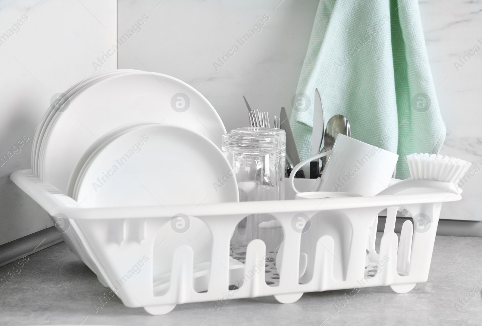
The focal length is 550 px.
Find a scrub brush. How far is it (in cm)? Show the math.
Position in the image: (432, 173)
Opposite edges: (378, 194), (469, 166)
Size in the image = √((469 − 378)² + (194 − 166)²) = 95 px
Actual size ≈ 11.3 cm
Distance from the camera = focal length × actual size ÷ size in the image = 550 × 11.3 ÷ 95 = 65.4 cm
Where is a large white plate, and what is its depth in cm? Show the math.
Position in the image: (119, 113)
Opposite edges: (41, 144), (200, 94)
Size in the image = √((200 − 41)² + (144 − 94)²) = 167 px
Actual size ≈ 21.1 cm
Distance from the camera = focal length × actual size ÷ size in the image = 550 × 21.1 ÷ 167 = 69.5 cm
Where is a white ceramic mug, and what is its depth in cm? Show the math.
Position in the image: (354, 167)
Opposite edges: (291, 171), (395, 165)
Size in the image = √((395 − 291)² + (171 − 165)²) = 104 px
Actual size ≈ 12.8 cm
Distance from the camera = focal length × actual size ÷ size in the image = 550 × 12.8 ÷ 104 = 67.7 cm
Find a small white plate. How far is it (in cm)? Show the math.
Position in the image: (156, 171)
Opposite edges: (79, 175), (230, 167)
Size in the image = √((230 − 79)² + (175 − 167)²) = 151 px
Actual size ≈ 17.2 cm
Distance from the camera = focal length × actual size ÷ size in the image = 550 × 17.2 ÷ 151 = 62.6 cm
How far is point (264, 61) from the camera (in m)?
0.941
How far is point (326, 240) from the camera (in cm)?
60.7
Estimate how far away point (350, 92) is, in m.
0.890
